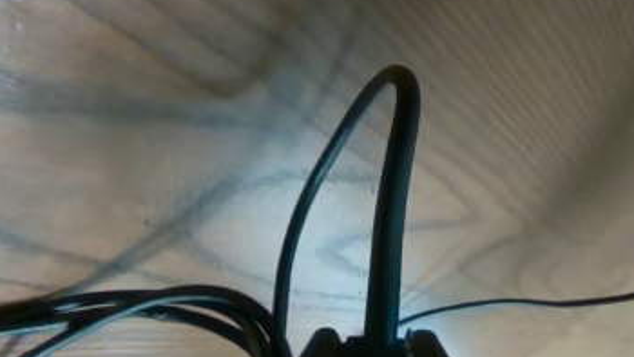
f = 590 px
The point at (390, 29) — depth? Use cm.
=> 18.0 centimeters or so.
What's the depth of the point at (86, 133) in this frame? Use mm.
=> Roughly 159 millimeters.
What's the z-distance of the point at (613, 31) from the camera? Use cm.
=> Looks like 24.6 centimeters.
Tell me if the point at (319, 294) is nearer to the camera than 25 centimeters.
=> no
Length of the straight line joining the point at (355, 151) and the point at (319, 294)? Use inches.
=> Estimated: 4.5 inches.
